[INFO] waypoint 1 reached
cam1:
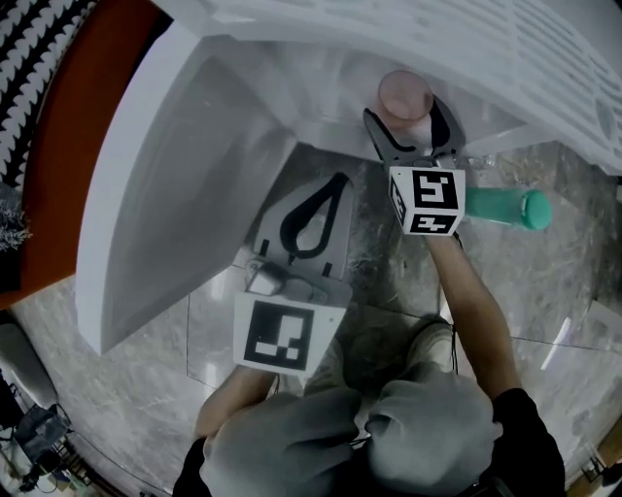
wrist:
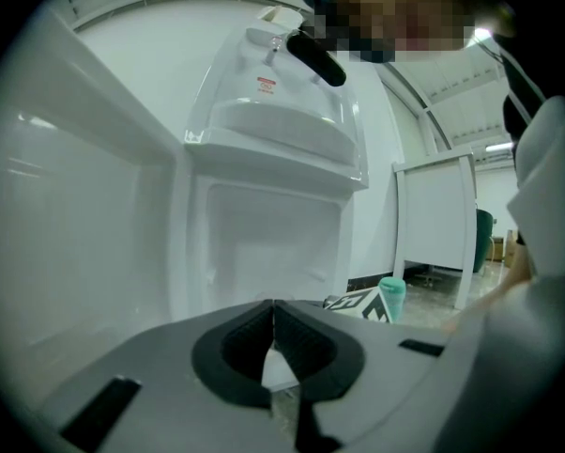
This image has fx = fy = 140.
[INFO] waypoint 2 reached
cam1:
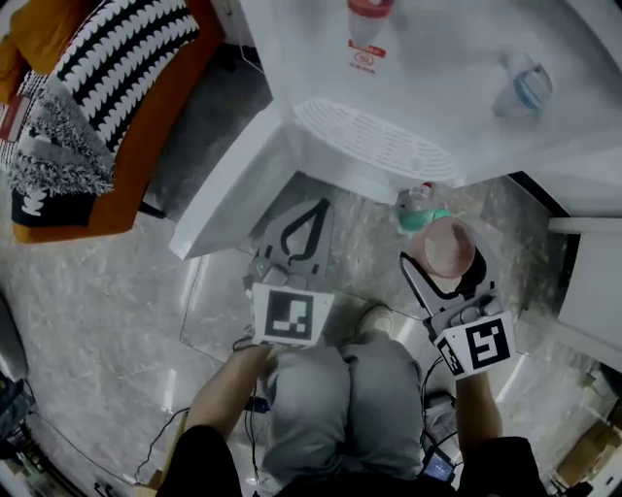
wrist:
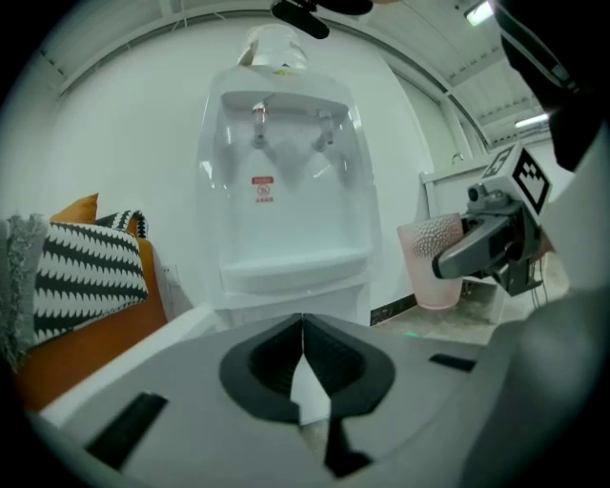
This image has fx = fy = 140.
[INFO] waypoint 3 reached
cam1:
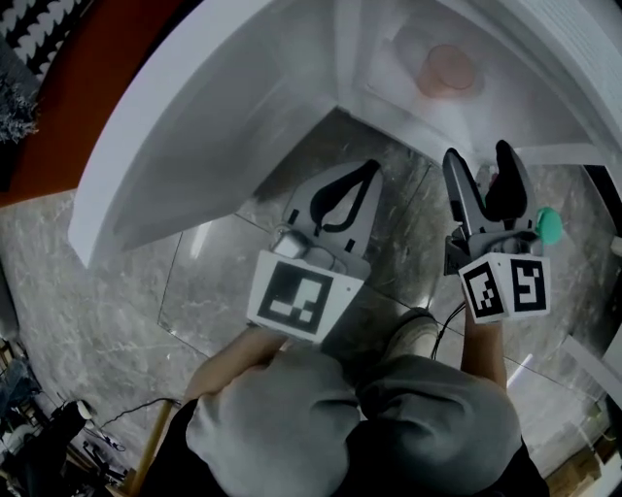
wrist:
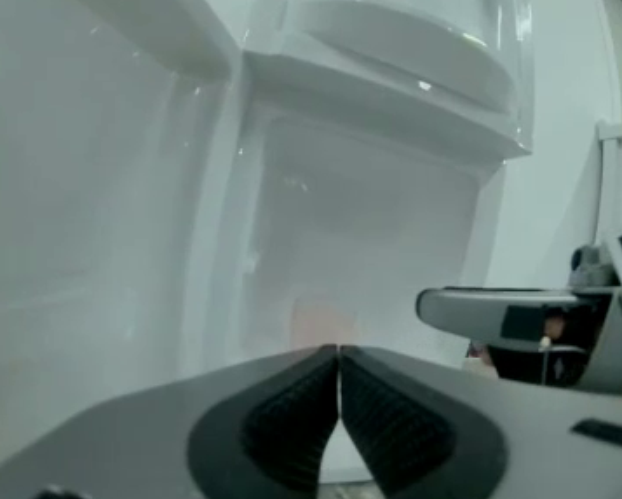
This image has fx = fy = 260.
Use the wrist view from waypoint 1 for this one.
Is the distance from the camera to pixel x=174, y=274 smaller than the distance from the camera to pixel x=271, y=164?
Yes.
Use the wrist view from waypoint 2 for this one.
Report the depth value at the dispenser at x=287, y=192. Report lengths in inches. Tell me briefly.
The depth is 8.6 inches.
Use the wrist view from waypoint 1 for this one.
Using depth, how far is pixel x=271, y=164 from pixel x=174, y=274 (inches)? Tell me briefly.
Approximately 7.0 inches.
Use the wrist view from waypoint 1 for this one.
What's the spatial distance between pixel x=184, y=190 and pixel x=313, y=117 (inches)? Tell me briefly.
It's about 6.8 inches.
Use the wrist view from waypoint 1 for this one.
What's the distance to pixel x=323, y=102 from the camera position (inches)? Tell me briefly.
Roughly 9.0 inches from the viewpoint.
